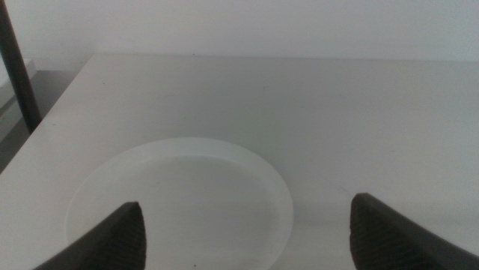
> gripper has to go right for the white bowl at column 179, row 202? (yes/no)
no
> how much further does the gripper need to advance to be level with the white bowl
The remaining forward travel before the fingers are even with the white bowl is 17.8cm.
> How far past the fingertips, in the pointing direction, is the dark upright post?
The approach depth from the fingertips to the dark upright post is about 28.4cm.
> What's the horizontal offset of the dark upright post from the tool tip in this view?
Taken left-right from the claw, the dark upright post is located 25.3cm to the left.
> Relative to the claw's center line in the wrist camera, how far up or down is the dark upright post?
In the tool frame, the up-or-down offset from the tool line to the dark upright post is 0.2cm up.
